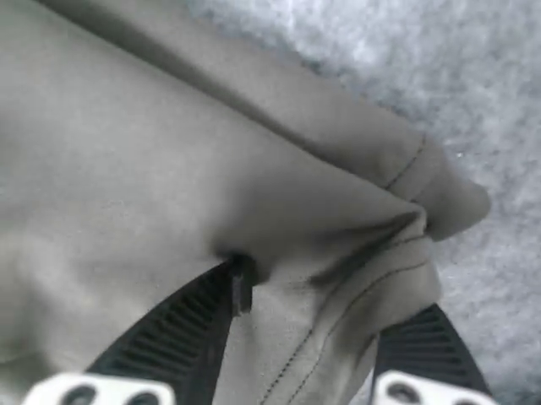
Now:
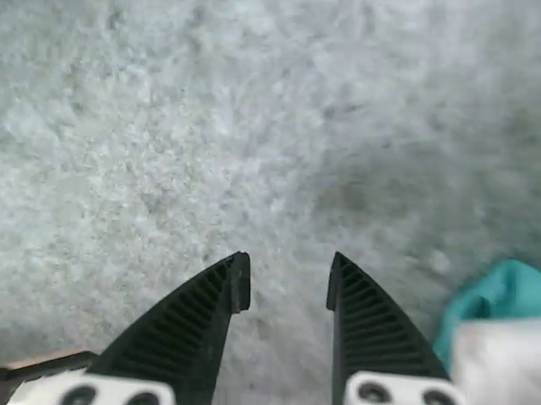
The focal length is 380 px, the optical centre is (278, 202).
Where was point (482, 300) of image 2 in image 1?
out of view
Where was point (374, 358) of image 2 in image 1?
on the gripper
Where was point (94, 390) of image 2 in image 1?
on the gripper
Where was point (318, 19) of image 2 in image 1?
hidden
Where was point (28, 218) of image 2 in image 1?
out of view
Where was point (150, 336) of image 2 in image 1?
on the gripper
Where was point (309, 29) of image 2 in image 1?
hidden
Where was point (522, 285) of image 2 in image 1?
out of view
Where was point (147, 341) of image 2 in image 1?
on the gripper
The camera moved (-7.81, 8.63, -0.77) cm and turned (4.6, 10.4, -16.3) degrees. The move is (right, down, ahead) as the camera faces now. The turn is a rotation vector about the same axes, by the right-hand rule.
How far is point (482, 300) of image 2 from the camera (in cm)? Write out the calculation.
Match in image 1: out of view, so can't triangulate
Estimated depth ~ 15.6 cm
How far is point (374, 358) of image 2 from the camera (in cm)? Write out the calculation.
Match in image 1: it moves with the camera, so can't triangulate
Estimated depth ~ 8.5 cm
